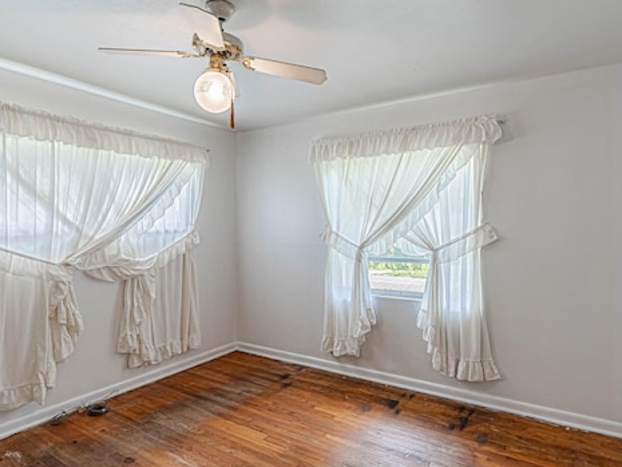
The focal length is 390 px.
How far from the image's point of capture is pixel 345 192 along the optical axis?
11.7ft

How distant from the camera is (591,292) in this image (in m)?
2.59

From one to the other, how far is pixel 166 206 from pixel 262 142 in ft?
4.10

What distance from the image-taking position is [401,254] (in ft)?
11.2

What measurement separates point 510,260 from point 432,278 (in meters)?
0.58

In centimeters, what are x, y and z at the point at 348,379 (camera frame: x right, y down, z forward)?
(35, 134, 359)

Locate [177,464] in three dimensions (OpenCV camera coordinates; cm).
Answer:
(-79, 137, 233)

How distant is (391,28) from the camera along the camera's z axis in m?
2.05

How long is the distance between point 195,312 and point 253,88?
2200mm

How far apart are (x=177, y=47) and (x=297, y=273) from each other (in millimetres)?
2366

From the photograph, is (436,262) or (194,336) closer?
(436,262)

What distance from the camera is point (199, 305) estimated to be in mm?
4012

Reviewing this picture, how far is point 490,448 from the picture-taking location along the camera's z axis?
2.45 meters

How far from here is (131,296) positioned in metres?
3.33

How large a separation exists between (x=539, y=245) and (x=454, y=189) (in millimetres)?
727

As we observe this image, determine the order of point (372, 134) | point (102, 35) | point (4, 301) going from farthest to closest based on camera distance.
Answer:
point (372, 134) → point (4, 301) → point (102, 35)

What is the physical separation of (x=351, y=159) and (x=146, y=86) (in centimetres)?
176

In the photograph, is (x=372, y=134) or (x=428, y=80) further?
(x=372, y=134)

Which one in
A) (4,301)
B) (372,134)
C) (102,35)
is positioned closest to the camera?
(102,35)

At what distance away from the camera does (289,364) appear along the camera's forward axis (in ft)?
13.0

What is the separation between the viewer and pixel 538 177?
2.75 meters

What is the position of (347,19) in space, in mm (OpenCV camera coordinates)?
(184, -1088, 1961)
